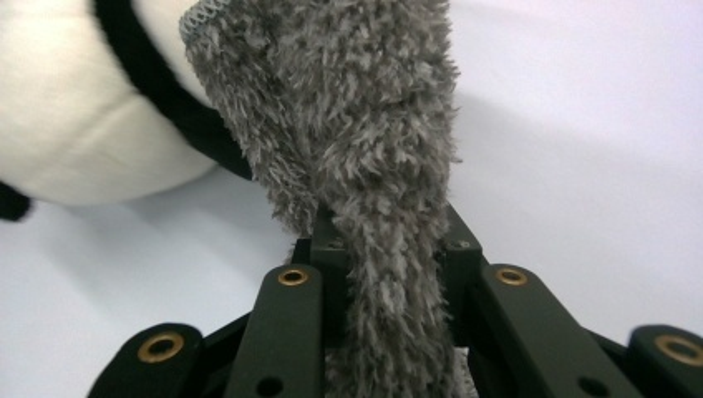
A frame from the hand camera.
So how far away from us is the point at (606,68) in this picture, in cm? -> Maybe 22 cm.
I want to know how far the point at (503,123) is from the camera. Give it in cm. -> The point at (503,123) sits about 22 cm away.
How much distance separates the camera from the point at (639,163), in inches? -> It's about 8 in away.
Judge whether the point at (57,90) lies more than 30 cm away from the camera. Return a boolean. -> false
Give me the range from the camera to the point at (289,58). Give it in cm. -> About 9 cm from the camera.
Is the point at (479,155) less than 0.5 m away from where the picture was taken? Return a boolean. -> true
